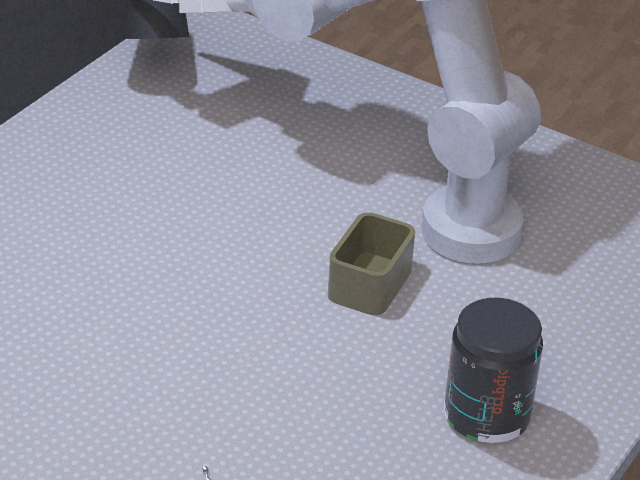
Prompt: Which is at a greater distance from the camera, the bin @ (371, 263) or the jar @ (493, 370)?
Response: That's the bin.

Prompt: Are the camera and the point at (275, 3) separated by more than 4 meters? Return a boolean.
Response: False

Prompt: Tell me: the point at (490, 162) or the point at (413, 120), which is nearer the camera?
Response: The point at (490, 162) is in front.

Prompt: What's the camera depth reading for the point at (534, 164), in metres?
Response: Depth: 2.00 meters.

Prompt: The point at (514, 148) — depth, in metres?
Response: That's 1.79 meters.

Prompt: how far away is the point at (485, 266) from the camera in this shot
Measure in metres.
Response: Maybe 1.85 meters.

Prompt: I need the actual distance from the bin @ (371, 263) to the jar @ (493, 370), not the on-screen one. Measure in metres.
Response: Somewhere around 0.30 meters.

